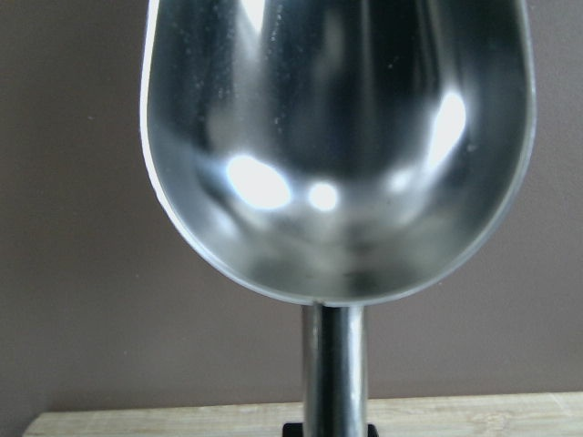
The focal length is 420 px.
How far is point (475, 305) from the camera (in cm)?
19.8
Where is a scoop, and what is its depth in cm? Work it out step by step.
Pixel: (337, 146)
Edges: (170, 218), (501, 218)
Size in pixels = 501 − 170 = 331 px
Physical size ≈ 9.8 cm
Depth = focal length × physical size ÷ size in pixels = 420 × 9.8 ÷ 331 = 12.4 cm
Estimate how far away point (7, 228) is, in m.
0.200
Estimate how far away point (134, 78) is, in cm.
17.8
